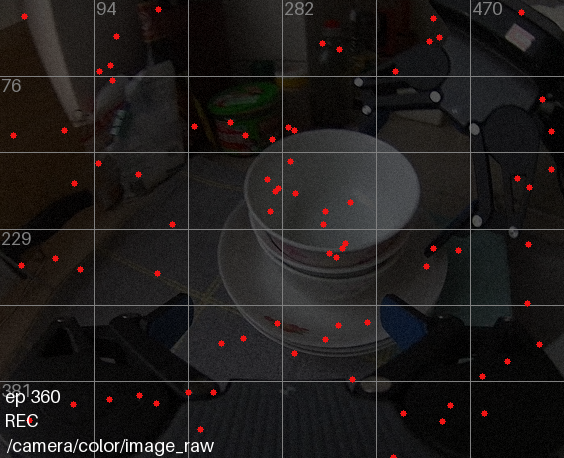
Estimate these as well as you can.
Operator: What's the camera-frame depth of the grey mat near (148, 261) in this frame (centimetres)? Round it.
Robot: 29
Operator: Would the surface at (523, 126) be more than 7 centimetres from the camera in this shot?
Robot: yes
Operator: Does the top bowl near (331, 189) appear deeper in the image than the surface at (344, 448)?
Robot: yes
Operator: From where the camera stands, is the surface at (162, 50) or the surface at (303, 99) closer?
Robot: surface at (162, 50)
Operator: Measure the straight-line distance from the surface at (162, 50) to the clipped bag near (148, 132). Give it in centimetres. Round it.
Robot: 12
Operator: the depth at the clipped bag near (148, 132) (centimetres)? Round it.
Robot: 35
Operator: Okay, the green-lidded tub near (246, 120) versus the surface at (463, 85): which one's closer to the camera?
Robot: surface at (463, 85)
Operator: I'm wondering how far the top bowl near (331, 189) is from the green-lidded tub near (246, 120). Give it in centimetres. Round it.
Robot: 21
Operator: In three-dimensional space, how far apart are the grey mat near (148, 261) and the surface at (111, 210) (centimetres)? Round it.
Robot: 13
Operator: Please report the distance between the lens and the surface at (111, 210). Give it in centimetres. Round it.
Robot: 37
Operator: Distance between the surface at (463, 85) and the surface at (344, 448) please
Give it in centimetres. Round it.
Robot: 23
